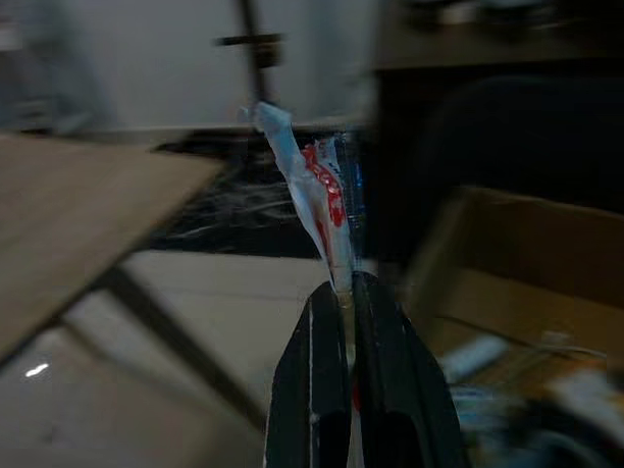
**Question:** Distance of the spot at pixel x=412, y=404 from the lens? (in centimetres)
**Answer:** 6.8

**Question:** Which would the camera see as farther away: the spot at pixel x=270, y=133 or the spot at pixel x=400, y=390?
**Answer:** spot at pixel x=270, y=133

**Question:** Tell me the distance between the camera and the spot at pixel x=75, y=281. (in centimetres)
**Answer:** 39.3

**Question:** Along the viewing direction, how far away is the spot at pixel x=346, y=147? (in centimetres)
**Answer:** 12.5

**Question:** Along the viewing direction, how far away is the spot at pixel x=340, y=167? (in centimetres)
**Answer:** 12.4

**Question:** Depth reading at the spot at pixel x=103, y=272? (in centimetres)
**Answer:** 40.5

